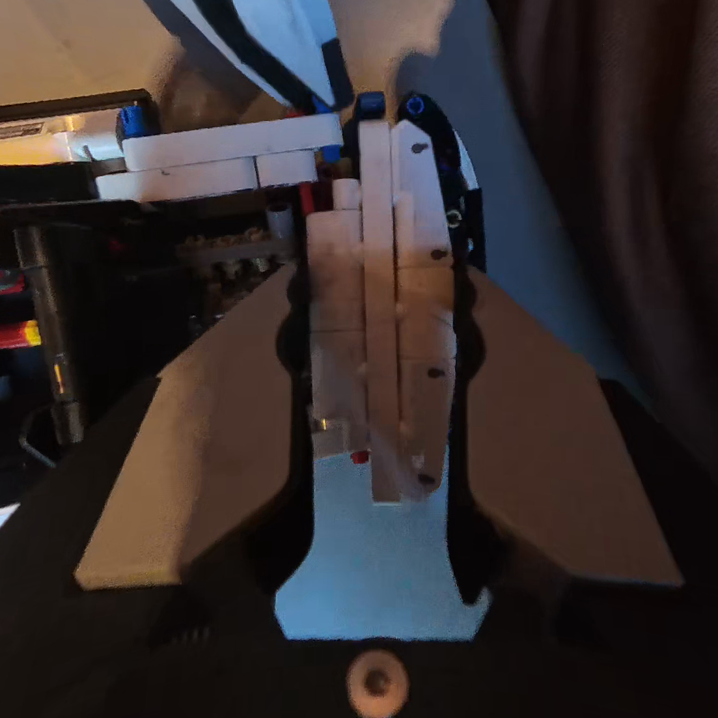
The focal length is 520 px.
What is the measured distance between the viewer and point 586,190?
0.168 m

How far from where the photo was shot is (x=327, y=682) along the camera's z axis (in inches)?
2.09

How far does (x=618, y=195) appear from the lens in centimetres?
15.3

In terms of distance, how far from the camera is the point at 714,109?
117 mm

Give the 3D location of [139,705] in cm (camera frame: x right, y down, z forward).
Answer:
(-2.0, 3.1, 5.2)

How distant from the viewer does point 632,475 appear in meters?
0.075

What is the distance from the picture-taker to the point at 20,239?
9.8 cm

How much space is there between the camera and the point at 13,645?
0.200 feet

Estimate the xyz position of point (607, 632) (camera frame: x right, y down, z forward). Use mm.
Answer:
(28, 29, 59)

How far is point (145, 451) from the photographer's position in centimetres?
8.2

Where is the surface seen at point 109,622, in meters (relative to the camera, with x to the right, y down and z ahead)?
(-0.027, 0.029, 0.063)

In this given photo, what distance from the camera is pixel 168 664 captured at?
5.5 centimetres
